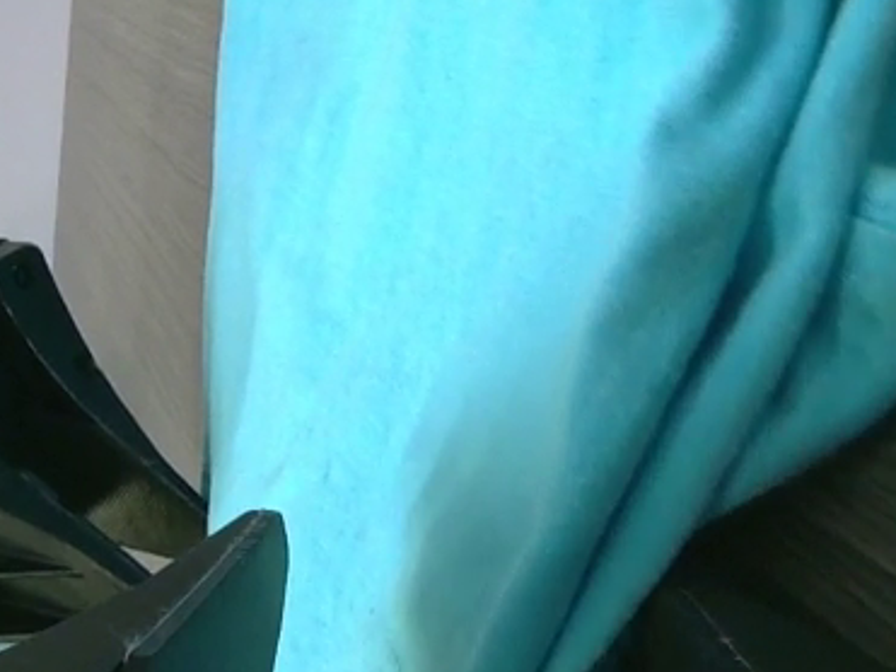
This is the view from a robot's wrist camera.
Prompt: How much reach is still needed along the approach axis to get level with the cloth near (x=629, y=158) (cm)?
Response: Approx. 1.9 centimeters.

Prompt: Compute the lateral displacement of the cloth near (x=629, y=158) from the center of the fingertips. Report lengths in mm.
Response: Right 24 millimeters.

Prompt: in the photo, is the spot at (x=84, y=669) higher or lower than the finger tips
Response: Lower.

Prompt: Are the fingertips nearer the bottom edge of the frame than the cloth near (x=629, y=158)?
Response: Yes.

